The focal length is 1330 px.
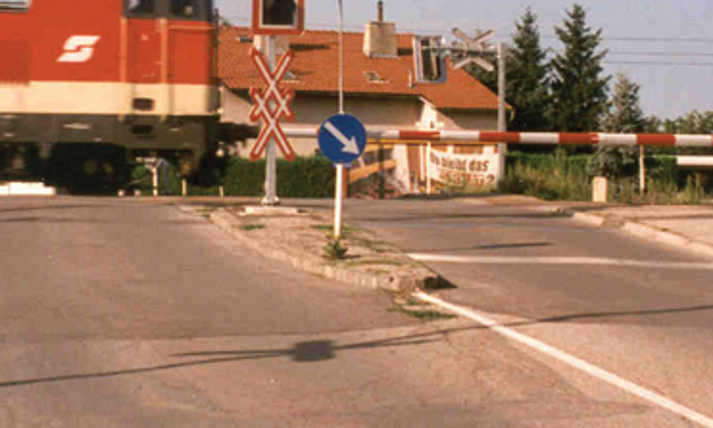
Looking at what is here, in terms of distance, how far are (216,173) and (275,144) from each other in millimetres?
3469

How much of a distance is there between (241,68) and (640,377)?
54701mm

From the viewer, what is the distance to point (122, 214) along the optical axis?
63.2 feet

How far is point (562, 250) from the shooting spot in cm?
1686

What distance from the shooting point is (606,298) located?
42.6ft

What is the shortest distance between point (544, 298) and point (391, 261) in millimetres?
1920

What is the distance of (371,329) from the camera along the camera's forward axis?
35.9 ft

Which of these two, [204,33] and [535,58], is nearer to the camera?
[204,33]

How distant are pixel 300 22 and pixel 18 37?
6458mm

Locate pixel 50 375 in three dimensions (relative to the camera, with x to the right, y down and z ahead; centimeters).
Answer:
(-203, 108, 877)

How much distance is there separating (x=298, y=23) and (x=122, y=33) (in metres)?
5.33

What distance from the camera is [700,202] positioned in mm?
24432

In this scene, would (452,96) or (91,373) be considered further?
(452,96)

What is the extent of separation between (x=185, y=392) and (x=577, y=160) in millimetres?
40440

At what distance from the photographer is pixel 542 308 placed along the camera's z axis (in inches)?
480

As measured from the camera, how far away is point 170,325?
1073cm

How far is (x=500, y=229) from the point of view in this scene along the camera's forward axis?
64.1 ft

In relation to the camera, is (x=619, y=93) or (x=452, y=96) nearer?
(x=619, y=93)

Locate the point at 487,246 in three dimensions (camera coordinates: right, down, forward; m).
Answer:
(1.64, 0.41, 16.95)

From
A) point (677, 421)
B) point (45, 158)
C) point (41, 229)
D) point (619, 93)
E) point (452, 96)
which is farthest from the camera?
point (452, 96)

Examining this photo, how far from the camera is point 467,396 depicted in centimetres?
865

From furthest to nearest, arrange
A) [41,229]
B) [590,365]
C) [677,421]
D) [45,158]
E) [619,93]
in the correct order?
[619,93] > [45,158] > [41,229] > [590,365] > [677,421]

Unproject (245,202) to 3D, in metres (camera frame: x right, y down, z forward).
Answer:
(-1.93, -0.20, 22.95)
